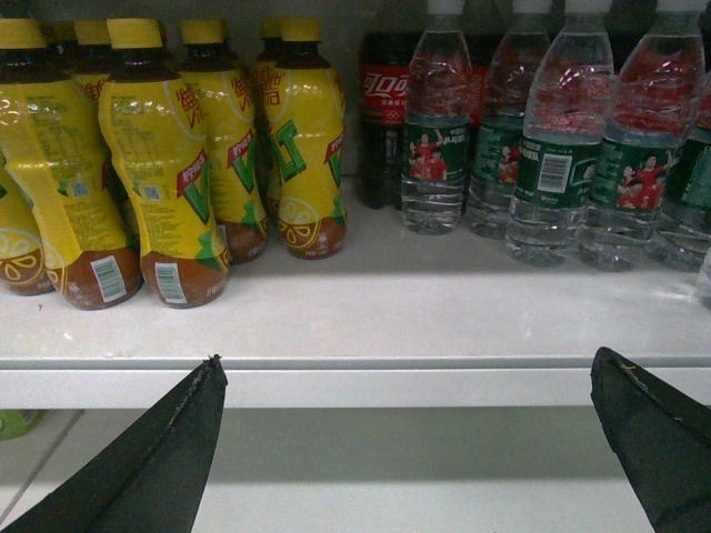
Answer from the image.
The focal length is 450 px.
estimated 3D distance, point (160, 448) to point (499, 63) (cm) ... 42.0
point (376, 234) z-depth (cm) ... 47.5
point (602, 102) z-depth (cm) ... 34.4
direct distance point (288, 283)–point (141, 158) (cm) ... 15.4
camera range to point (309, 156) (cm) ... 37.1
